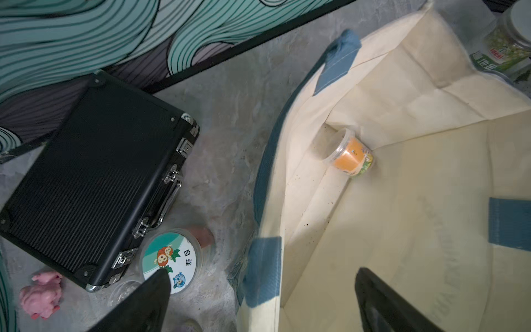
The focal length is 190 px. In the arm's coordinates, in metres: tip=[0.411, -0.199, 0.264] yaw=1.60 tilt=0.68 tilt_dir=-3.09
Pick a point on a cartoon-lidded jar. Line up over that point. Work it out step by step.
Cartoon-lidded jar: at (176, 251)
Where the gripper would land: (263, 260)
Error right in the picture: about -0.123 m
Error up in the picture: about -0.019 m (measured in the arm's xy plane; from this camera angle, the point appears above the landing spot)
Picture right, in the arm's axes = (cos(yaw), sin(yaw)) = (cos(1.60), sin(1.60)) = (-0.029, 1.000)
Picture up, in the arm's axes = (-sin(yaw), cos(yaw)) = (-1.000, -0.029)
Move = error right * picture right + error up * picture up = -0.123 * (-0.029, 1.000) + (-0.019) * (-1.000, -0.029) = (0.023, -0.122) m
New position = tip + move = (0.411, -0.199) + (0.023, -0.122) = (0.434, -0.321) m
Distance to move = sqrt(0.023^2 + (-0.122)^2) = 0.124 m
Lined up before moving (within 0.02 m)? 0.124 >= 0.02, so no
